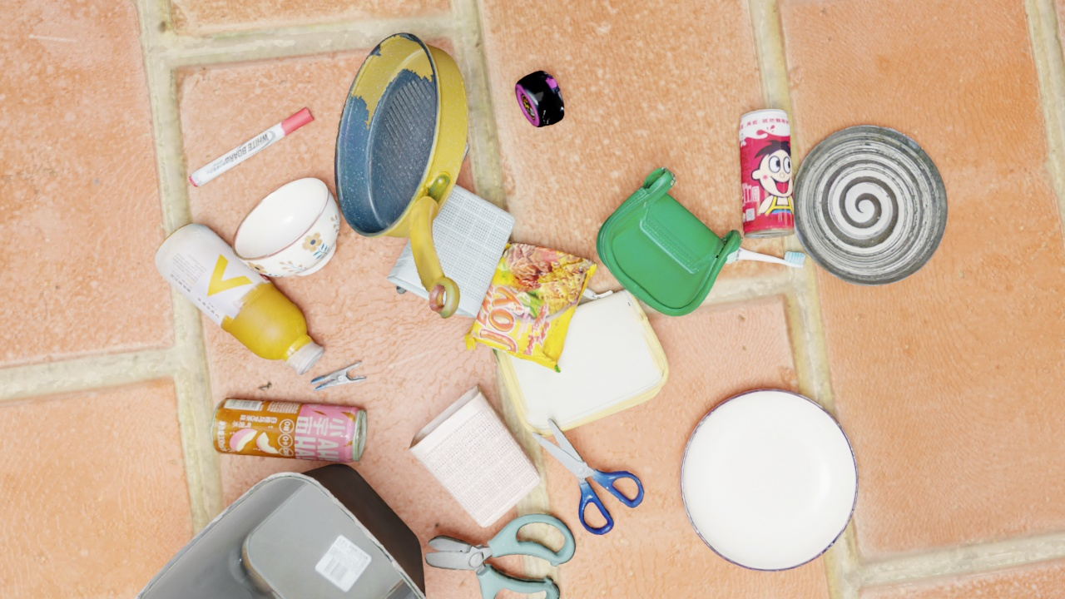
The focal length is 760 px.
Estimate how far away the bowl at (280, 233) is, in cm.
78.4
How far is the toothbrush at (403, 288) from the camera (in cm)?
82.6
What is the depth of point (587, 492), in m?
0.78
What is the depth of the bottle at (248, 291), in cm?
78.4
